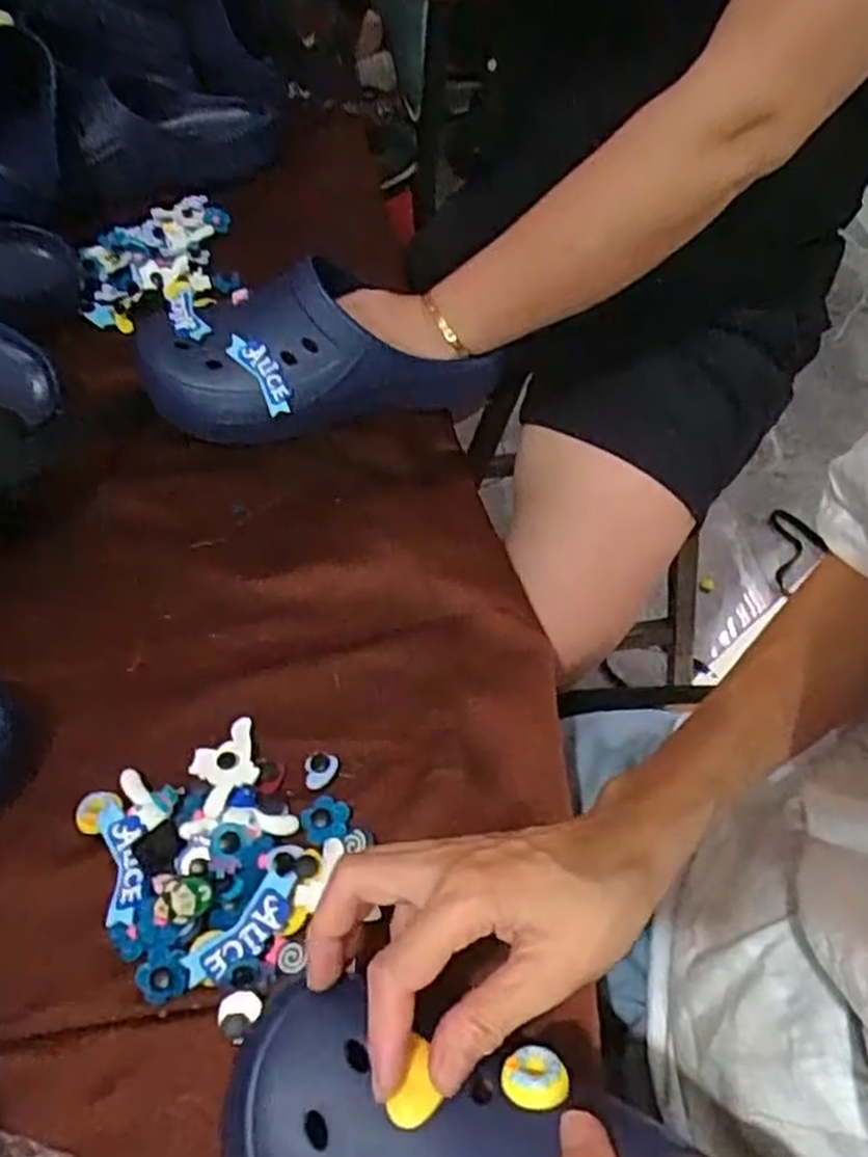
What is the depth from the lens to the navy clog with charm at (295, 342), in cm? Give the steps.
Edges: (152, 402), (502, 353)
Physical size parallel to the image plane ≈ 26.0 cm
Size in the image = sqrt((502 - 152)^2 + (402 - 353)^2) = 353 px
Focal length ≈ 800 px
Depth = focal length * physical size / size in the image = 800 * 26.0 / 353 = 58.9 cm
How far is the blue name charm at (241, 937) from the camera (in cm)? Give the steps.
Edges: (189, 985), (295, 883)
Physical size parallel to the image plane ≈ 7.0 cm
Size in the image = sqrt((295 - 189)^2 + (985 - 883)^2) = 147 px
Depth = focal length * physical size / size in the image = 800 * 7.0 / 147 = 38.1 cm
